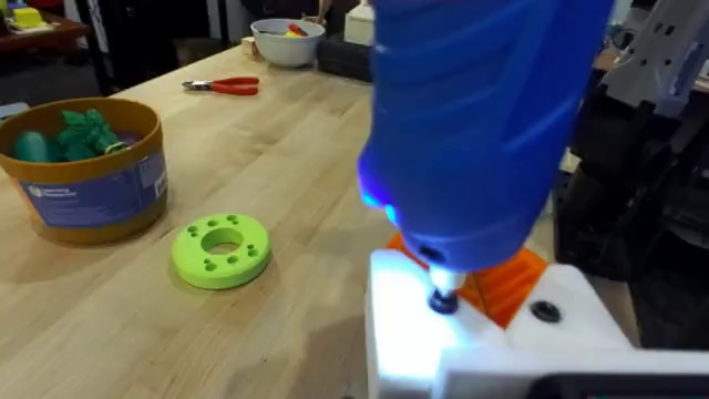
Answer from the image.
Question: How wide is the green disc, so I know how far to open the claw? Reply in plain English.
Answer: The green disc is roughly 8.7 cm across.

